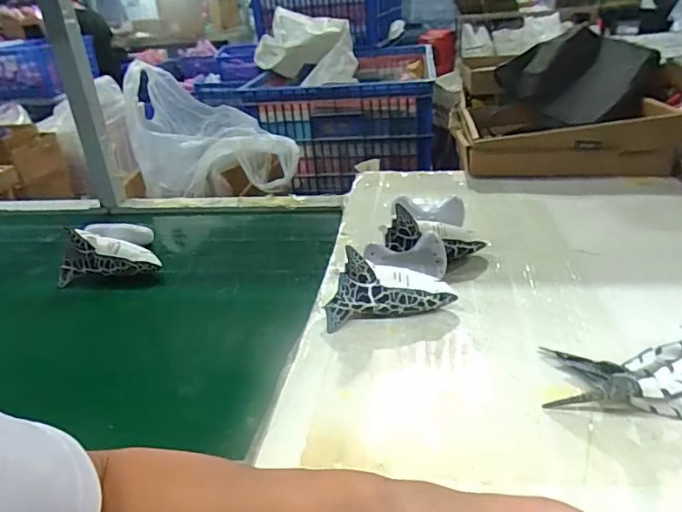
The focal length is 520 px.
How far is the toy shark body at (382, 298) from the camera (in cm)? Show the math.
Edges: (331, 298), (458, 298)
Actual size: about 16.0 cm
Apparent size = 458 - 331 = 127 px
Distance = focal length * actual size / apparent size = 520 * 16.0 / 127 = 65.5 cm
